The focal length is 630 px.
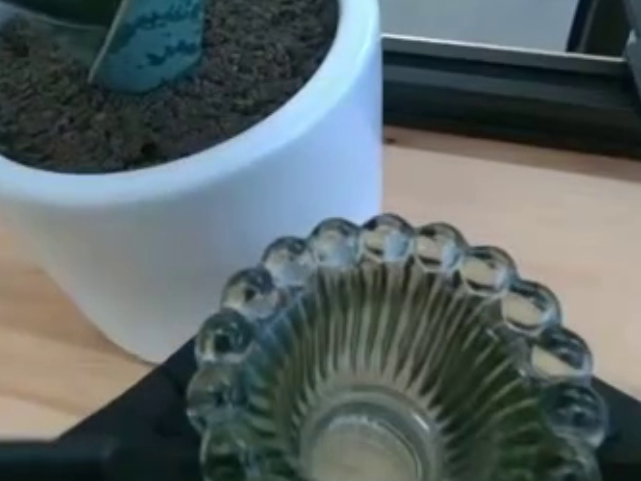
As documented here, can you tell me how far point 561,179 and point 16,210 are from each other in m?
0.146

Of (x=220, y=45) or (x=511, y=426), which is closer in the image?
(x=511, y=426)

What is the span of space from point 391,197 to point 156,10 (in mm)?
102

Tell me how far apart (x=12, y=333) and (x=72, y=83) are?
86 millimetres

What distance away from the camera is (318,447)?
85mm

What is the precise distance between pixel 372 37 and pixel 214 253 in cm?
5.1

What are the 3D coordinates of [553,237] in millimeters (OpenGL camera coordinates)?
(64, 1, -175)

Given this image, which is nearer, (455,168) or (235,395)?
(235,395)

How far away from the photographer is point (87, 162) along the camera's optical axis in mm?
112

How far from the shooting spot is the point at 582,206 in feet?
0.589

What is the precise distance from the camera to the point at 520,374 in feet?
0.243

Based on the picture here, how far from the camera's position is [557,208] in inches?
7.09

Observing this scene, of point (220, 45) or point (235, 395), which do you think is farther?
point (220, 45)

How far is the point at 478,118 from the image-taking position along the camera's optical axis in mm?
190

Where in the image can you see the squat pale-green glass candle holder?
(391, 385)

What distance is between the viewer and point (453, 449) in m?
0.080

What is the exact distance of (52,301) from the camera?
0.180 meters

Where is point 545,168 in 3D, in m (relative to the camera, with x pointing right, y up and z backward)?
(0.066, 0.021, -0.188)
